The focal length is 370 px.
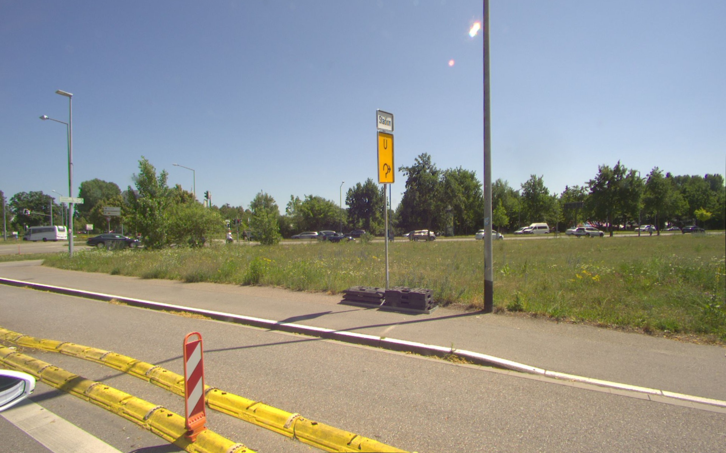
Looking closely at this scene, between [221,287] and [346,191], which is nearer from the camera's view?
[221,287]

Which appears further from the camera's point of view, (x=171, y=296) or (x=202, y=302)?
(x=171, y=296)

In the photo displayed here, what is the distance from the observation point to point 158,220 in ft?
79.1

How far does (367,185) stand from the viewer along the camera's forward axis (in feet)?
226

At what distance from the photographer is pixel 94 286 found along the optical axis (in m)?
10.2

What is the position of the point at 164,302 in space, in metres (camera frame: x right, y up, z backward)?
(-4.24, -1.41, -7.91)

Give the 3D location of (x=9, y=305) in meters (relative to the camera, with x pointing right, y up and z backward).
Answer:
(-7.73, -1.53, -8.11)

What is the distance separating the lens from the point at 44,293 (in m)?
9.89

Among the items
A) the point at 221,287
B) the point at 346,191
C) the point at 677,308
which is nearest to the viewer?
the point at 677,308

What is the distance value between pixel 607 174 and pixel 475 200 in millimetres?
24845

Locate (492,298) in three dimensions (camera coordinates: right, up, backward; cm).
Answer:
(225, -109, -644)

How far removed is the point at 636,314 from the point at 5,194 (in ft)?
91.4

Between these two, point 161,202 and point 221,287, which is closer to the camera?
point 221,287

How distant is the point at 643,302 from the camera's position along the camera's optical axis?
261 inches

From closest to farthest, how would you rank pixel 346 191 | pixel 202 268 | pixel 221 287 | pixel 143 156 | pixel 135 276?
1. pixel 221 287
2. pixel 202 268
3. pixel 135 276
4. pixel 143 156
5. pixel 346 191

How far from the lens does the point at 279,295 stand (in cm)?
825

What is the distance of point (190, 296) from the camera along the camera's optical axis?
8.49 m

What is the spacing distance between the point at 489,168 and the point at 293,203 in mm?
65052

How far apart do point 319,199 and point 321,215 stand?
3.92 m

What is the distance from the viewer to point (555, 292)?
7.71 metres

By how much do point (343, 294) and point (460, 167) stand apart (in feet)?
229

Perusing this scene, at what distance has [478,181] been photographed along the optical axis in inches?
2858

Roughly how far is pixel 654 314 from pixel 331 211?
63.7 metres
